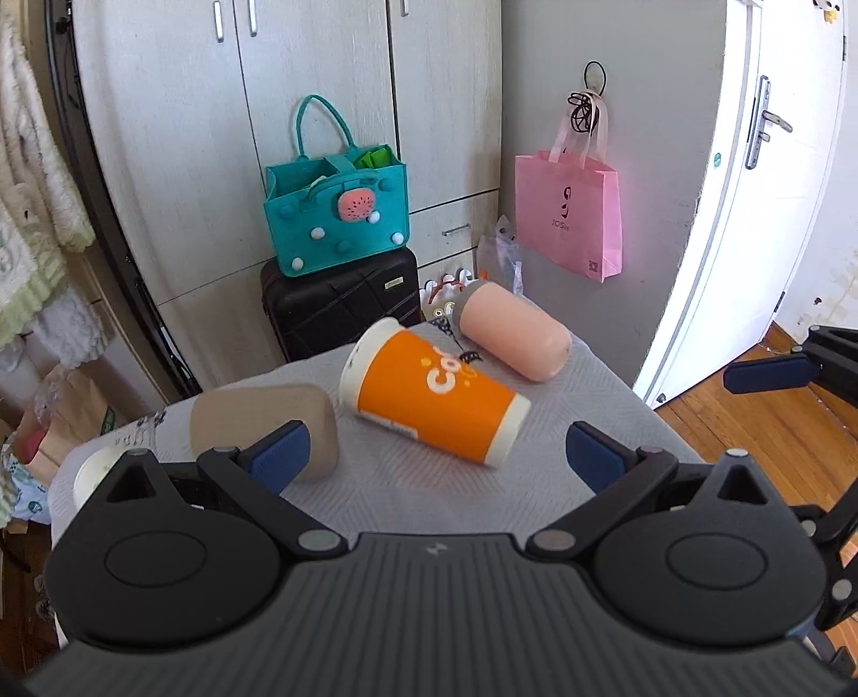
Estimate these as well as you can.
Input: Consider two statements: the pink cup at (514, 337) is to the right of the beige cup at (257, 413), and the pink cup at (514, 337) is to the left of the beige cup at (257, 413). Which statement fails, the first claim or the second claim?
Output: the second claim
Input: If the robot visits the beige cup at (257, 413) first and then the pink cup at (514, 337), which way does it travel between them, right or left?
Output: right
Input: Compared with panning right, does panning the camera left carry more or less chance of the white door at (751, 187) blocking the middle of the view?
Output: less
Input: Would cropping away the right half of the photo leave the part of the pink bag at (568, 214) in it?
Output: no
